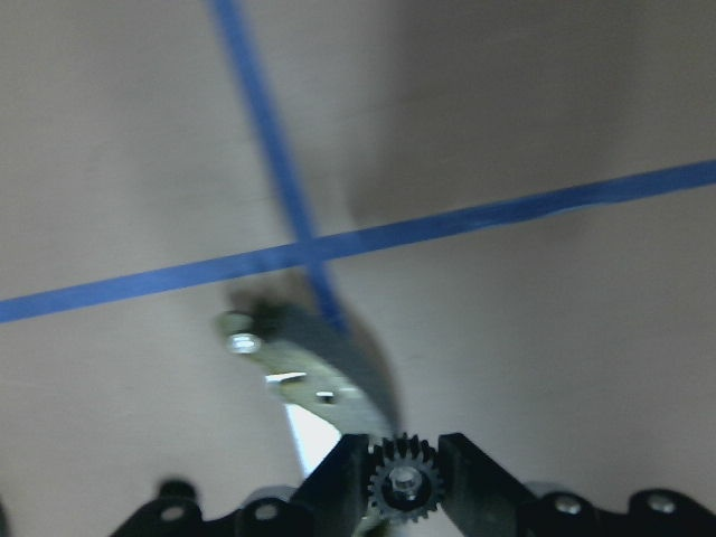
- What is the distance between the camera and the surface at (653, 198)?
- 8.0 inches.
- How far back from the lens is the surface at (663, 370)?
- 9.2 inches.
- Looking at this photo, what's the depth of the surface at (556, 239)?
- 8.2 inches.
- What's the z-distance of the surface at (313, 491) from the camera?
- 4.5 inches.
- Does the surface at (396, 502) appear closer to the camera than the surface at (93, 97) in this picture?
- Yes.
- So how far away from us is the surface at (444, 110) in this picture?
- 7.5 inches.
